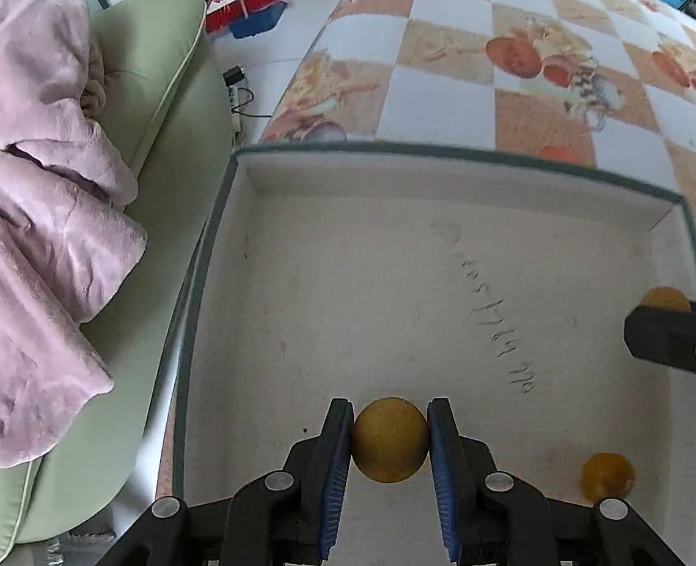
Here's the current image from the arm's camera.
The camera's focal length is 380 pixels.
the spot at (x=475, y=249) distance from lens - 6.1 in
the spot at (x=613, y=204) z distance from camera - 5.6 in
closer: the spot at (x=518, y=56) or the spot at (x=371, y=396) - the spot at (x=371, y=396)
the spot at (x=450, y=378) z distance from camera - 5.4 in
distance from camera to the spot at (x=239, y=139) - 38.2 in
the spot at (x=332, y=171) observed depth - 6.2 in
